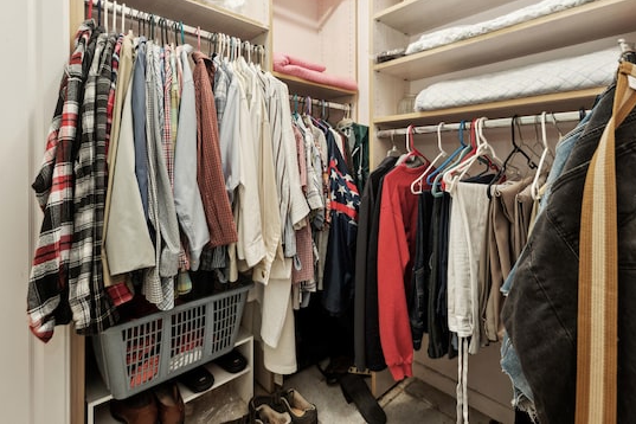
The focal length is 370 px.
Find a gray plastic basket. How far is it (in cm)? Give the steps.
Pixel: (168, 341)
Edge pixels: (101, 373), (252, 284)
Size in the image = sqrt((252 - 101)^2 + (373 - 284)^2) = 175 px
Actual size: about 55.6 cm
Depth = focal length * actual size / size in the image = 370 * 55.6 / 175 = 117.6 cm
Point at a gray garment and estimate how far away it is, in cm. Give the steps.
Pixel: (160, 191)
Edge pixels: (153, 44), (165, 309)
Size in the image = sqrt((165 - 153)^2 + (309 - 44)^2) = 265 px
Actual size: about 71.8 cm
Depth = focal length * actual size / size in the image = 370 * 71.8 / 265 = 100.2 cm
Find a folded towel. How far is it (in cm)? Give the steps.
Pixel: (316, 76)
Edge pixels: (275, 65), (358, 87)
Size in the image = sqrt((358 - 275)^2 + (87 - 65)^2) = 86 px
Actual size: about 36.9 cm
Depth = focal length * actual size / size in the image = 370 * 36.9 / 86 = 158.8 cm
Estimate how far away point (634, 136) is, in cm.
61.1
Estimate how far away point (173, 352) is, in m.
1.211
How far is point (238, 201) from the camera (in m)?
1.169
